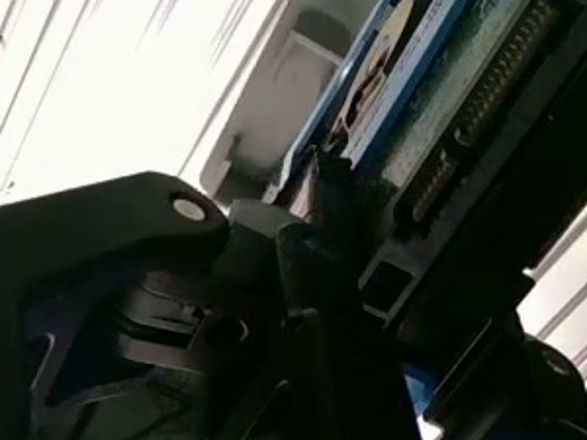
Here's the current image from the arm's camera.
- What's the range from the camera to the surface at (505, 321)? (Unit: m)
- about 0.126 m
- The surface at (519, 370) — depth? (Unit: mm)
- about 116 mm
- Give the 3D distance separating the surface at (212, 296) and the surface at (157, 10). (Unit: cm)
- about 43.2 cm
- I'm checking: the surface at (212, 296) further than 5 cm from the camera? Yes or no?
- yes
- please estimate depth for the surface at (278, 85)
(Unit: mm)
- about 515 mm
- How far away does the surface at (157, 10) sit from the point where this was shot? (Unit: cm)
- about 51.1 cm
